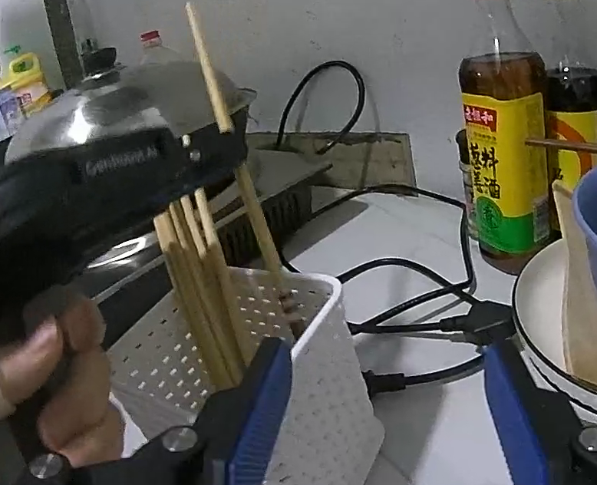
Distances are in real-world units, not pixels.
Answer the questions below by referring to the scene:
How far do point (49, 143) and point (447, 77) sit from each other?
0.417 m

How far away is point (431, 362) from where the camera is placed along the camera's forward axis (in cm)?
31.6

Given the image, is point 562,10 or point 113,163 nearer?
point 113,163

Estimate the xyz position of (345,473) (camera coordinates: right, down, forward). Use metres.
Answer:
(0.020, 0.120, 0.223)

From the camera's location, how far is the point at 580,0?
32.0 cm

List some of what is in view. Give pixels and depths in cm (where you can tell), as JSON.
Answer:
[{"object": "plate", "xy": [539, 302], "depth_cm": 27.6}, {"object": "white perforated holder", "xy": [301, 402]}]

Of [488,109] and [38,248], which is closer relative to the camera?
[38,248]

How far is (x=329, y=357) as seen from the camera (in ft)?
0.681

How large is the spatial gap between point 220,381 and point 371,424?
3.38 inches

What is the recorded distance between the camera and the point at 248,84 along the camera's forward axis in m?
0.716

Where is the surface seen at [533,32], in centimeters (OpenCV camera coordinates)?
(21.4, -19.8, 36.9)

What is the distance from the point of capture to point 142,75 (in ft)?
1.458

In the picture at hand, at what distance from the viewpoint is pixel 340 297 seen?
215 mm

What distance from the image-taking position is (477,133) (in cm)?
33.7

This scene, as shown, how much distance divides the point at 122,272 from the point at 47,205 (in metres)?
0.282

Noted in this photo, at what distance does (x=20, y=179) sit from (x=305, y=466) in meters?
0.160

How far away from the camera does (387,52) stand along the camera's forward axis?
50.6 cm

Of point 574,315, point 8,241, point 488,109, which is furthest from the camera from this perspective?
point 488,109
